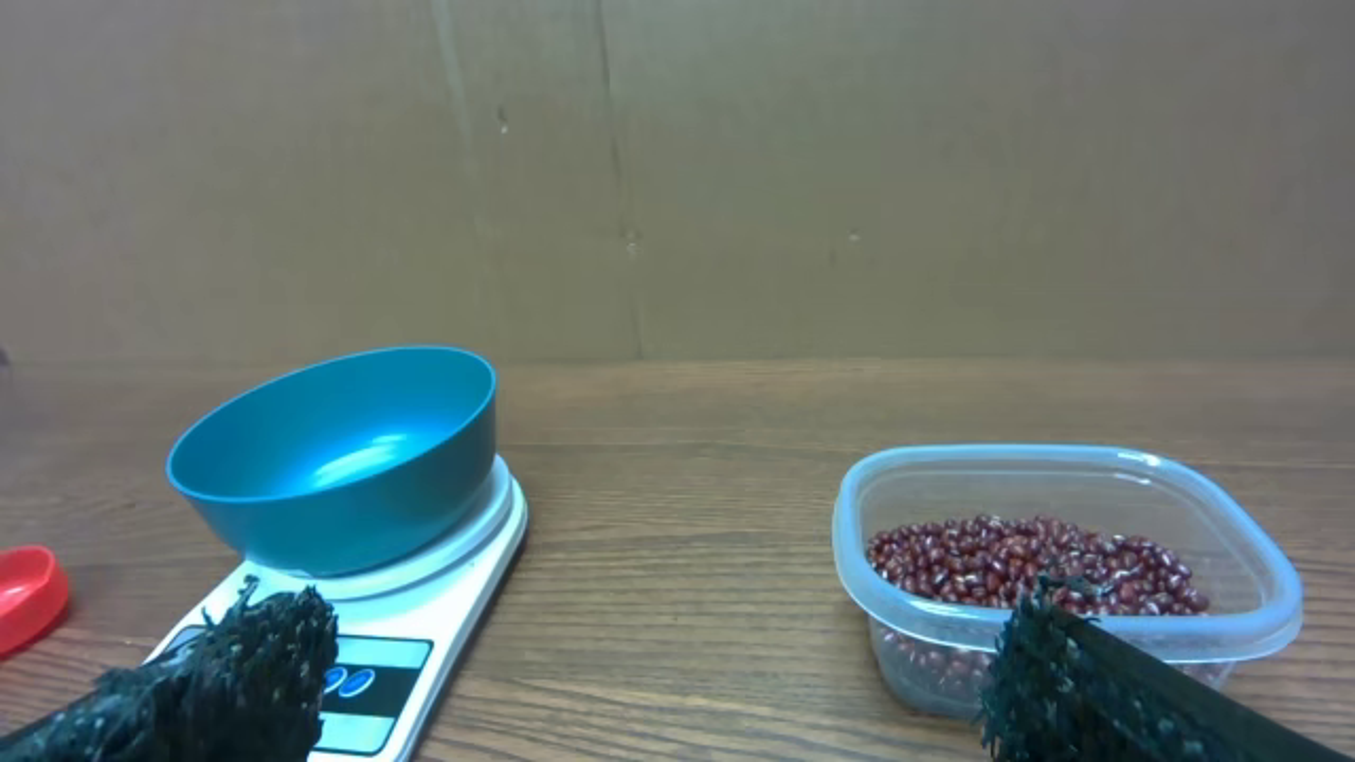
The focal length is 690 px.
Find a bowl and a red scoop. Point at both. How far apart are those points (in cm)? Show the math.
Bowl: at (284, 464), depth ≈ 41.4 cm
Red scoop: at (34, 585), depth ≈ 38.0 cm
Gap across the image ≈ 13.6 cm
Depth gap = 41.4 - 38.0 = 3.4 cm
Total distance = sqrt(gap across the image^2 + depth gap^2) = sqrt(13.6^2 + 3.4^2) = 14.0 cm
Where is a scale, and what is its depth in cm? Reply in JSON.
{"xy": [411, 604], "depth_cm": 34.4}
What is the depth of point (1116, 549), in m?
0.30
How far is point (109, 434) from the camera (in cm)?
62.4
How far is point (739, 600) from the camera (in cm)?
35.7
